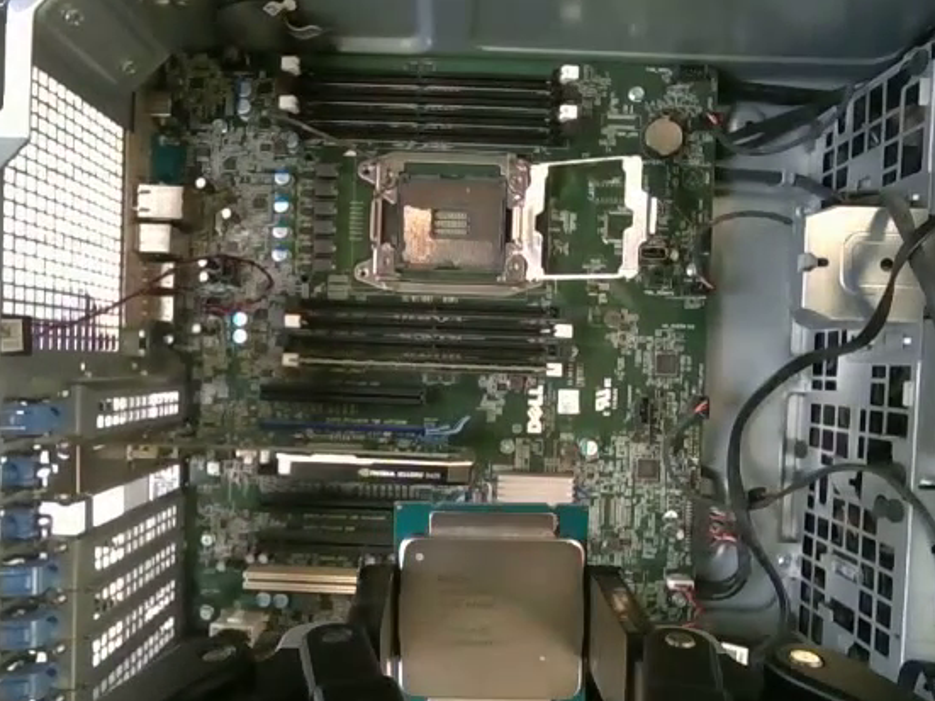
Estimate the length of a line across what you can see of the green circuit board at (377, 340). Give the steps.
Actual size ≈ 28.5 cm
Edge pixels: (189, 340), (703, 340)
Size in pixels = 703 − 189 = 514 px
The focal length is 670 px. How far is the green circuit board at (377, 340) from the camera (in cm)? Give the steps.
Depth = focal length × actual size / size in pixels = 670 × 28.5 / 514 = 37.1 cm
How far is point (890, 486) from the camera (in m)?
0.305
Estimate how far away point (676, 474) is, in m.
0.372
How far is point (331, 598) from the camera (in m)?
0.368
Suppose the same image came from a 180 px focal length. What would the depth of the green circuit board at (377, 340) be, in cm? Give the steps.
Depth = focal length × actual size / size in pixels = 180 × 28.5 / 514 = 10.0 cm
